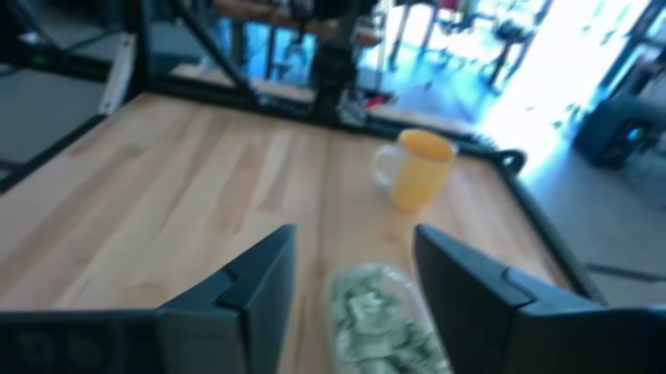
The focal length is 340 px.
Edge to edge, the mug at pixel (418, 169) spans 11 centimetres.
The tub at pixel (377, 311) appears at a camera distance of 30 centimetres.
